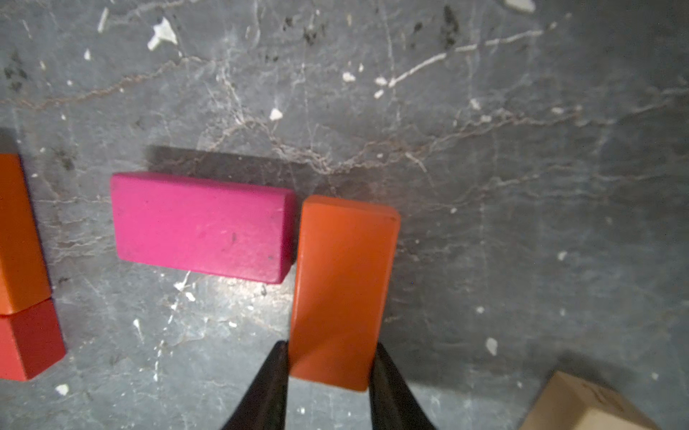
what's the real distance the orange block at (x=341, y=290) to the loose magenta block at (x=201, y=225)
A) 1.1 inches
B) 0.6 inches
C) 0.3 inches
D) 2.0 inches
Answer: D)
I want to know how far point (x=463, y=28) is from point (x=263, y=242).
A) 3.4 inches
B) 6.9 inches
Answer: A)
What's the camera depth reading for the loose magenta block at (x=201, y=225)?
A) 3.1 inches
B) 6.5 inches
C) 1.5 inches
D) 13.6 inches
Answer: A)
